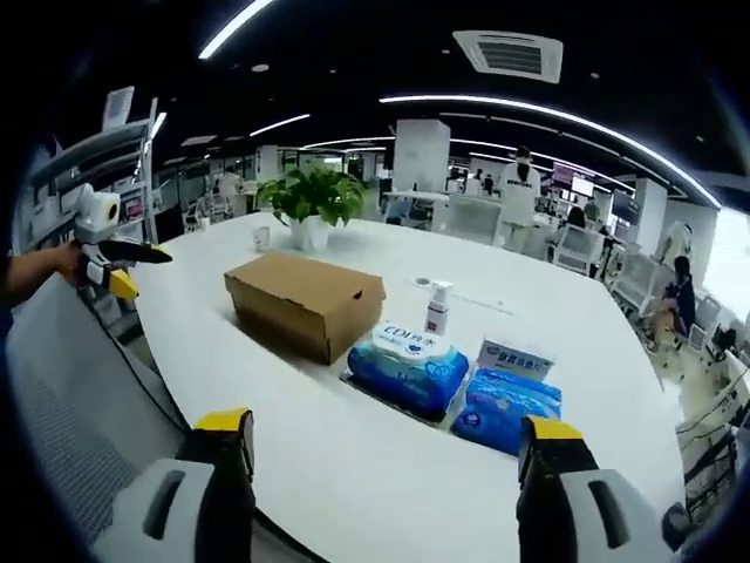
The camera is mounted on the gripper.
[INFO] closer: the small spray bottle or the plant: small spray bottle
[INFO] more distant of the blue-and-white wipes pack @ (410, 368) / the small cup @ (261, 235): small cup
